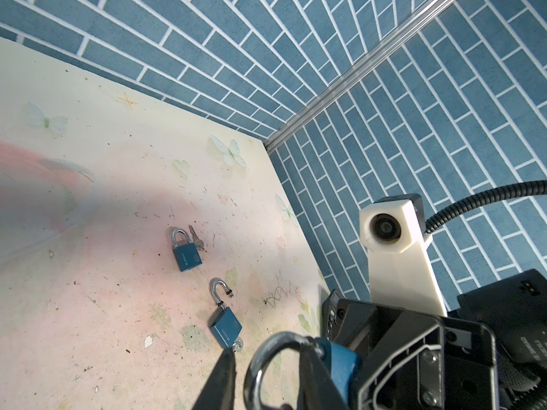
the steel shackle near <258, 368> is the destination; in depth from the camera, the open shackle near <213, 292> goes closer
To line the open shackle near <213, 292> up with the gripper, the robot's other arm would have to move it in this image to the right.
